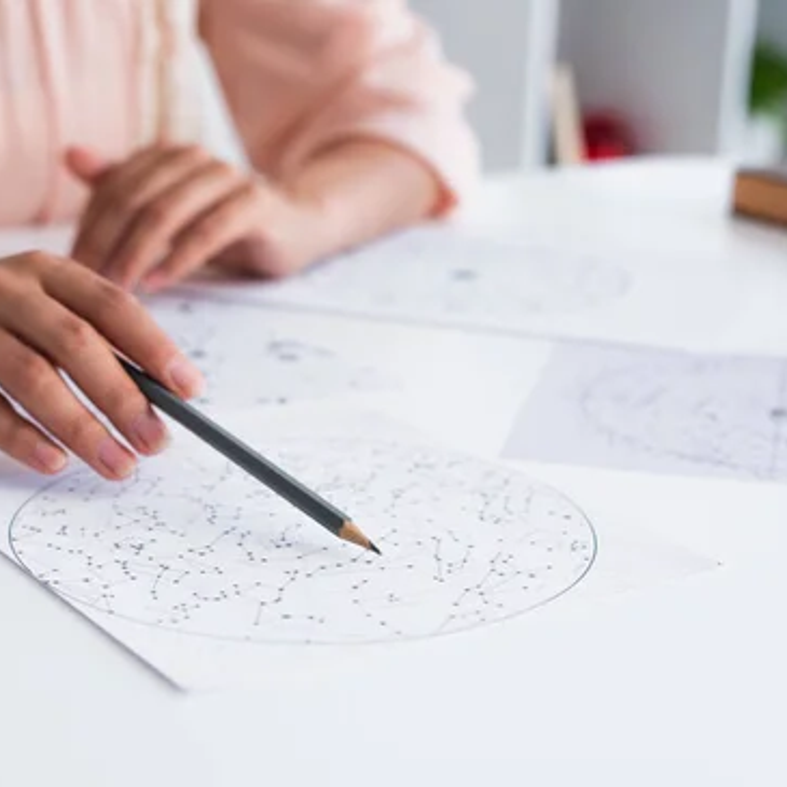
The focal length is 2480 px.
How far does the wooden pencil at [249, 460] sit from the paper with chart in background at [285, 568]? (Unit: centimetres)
Around 7.0 centimetres.

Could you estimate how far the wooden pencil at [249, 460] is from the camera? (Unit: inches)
Approximately 39.6 inches.

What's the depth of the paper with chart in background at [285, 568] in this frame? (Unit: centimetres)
It's 95.1 centimetres away.

